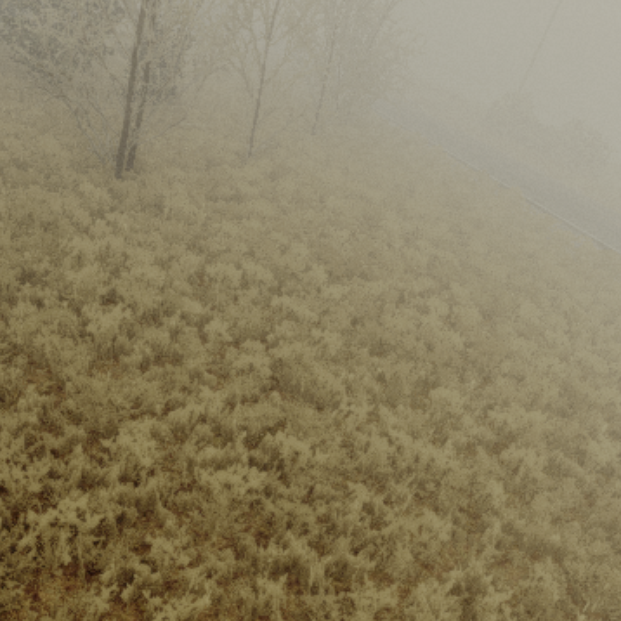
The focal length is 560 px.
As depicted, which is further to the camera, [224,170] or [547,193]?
[547,193]

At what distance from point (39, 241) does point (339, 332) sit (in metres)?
4.84

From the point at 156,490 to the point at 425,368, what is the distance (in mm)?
4737

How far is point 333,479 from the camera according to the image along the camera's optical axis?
6.46m

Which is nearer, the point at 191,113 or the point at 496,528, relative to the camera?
the point at 496,528

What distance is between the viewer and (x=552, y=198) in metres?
25.1

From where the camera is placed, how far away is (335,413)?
752 cm

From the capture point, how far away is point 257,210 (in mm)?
12834

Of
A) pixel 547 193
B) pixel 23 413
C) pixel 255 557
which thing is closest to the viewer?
pixel 255 557

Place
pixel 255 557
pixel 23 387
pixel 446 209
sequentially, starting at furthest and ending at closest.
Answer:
pixel 446 209
pixel 23 387
pixel 255 557

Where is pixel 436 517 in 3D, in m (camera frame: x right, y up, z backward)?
(1.42, -2.31, -6.13)

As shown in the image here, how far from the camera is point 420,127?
108 feet

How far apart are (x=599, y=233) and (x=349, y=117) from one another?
13.6 metres

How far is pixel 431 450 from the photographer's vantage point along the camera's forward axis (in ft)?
22.4

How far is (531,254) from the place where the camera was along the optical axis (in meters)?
17.1

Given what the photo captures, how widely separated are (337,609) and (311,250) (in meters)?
8.11

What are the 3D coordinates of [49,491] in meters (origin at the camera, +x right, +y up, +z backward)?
(-2.32, -1.62, -5.22)

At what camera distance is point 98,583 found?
4868mm

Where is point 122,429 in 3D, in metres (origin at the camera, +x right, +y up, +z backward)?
(-1.92, -1.23, -5.94)

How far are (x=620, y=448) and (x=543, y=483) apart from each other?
8.08ft

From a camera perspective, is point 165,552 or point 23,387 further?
point 23,387

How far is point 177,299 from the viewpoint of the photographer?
28.5 feet

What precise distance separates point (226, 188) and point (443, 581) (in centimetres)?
1061
